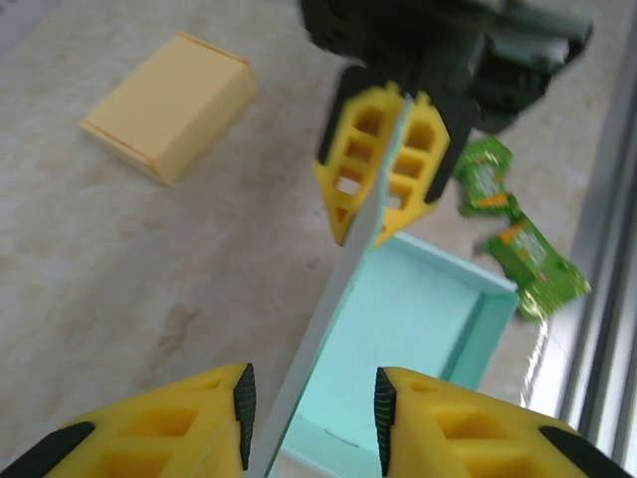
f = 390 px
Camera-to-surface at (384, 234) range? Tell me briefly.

Approximately 15.5 cm.

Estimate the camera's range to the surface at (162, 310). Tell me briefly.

Around 34.1 cm.

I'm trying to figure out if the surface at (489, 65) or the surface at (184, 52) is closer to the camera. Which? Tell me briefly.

The surface at (489, 65), I think.

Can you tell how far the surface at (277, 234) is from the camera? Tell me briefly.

The surface at (277, 234) sits about 36.3 cm away.

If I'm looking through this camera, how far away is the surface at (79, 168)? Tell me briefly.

41.7 cm from the camera.

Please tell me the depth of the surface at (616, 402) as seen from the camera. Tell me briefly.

28.0 cm or so.

